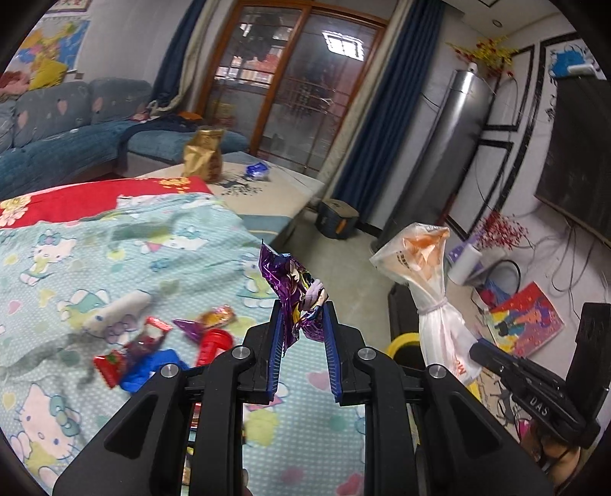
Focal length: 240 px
Camera distance of the blue packet at (258, 170) in centimeters? Digits only. 119.4
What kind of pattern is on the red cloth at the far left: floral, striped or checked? Floral
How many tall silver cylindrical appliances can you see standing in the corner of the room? There is one tall silver cylindrical appliance.
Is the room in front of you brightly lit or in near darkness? Brightly lit
